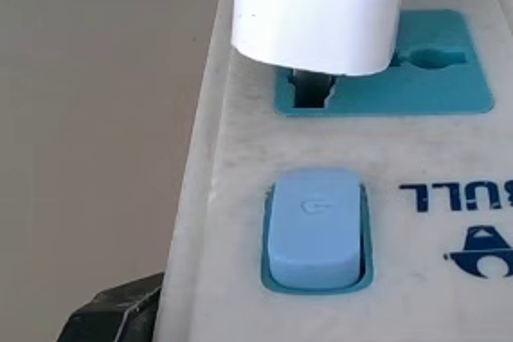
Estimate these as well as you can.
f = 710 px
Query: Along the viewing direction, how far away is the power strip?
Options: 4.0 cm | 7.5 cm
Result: 7.5 cm
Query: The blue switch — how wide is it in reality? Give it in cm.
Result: 1.0 cm
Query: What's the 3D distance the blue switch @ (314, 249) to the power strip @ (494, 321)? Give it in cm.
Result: 2.1 cm
